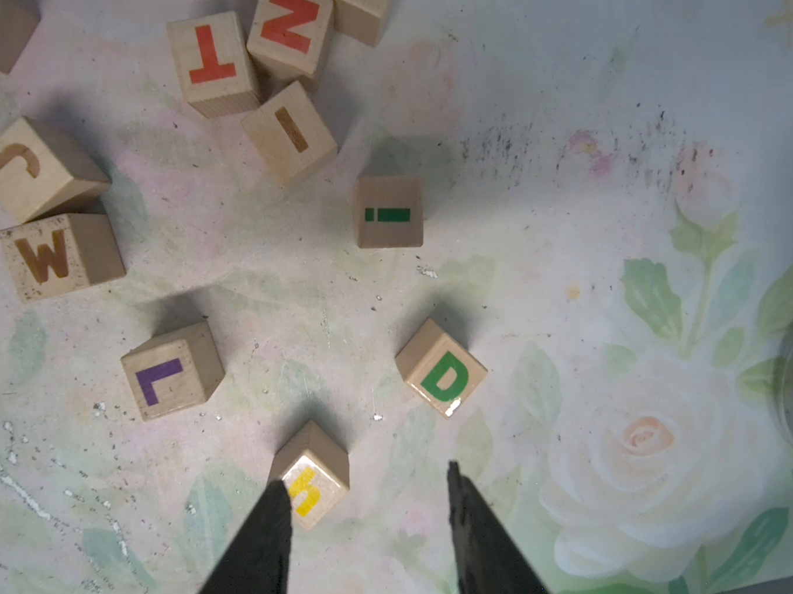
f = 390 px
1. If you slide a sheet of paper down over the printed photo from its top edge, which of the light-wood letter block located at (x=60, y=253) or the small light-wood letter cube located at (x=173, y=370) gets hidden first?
The light-wood letter block.
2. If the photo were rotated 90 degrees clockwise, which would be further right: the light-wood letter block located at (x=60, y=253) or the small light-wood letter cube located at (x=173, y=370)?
The light-wood letter block.
